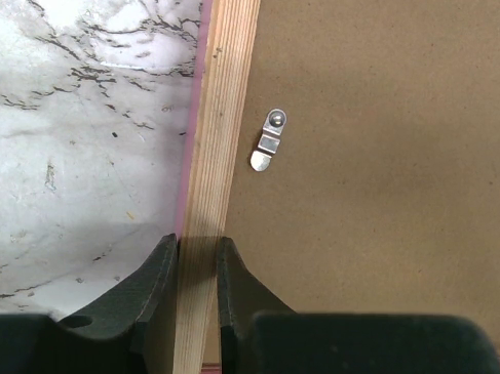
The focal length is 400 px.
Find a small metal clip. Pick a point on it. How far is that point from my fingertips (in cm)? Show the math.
Where the fingertips would meet: pixel (198, 246), depth ≈ 14.9 cm
Small metal clip: pixel (276, 119), depth ≈ 15.0 cm
Forward = object depth - fingertip depth = 15.0 - 14.9 = 0.1 cm
Right of the fingertips ≈ 2.9 cm
Down from the fingertips ≈ -4.7 cm
Distance = √(forward² + right² + down²) = √(0.1² + 2.9² + (-4.7)²) = 5.5 cm
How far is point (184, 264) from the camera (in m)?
0.146
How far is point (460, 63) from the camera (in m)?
0.160
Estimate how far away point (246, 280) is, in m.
0.101
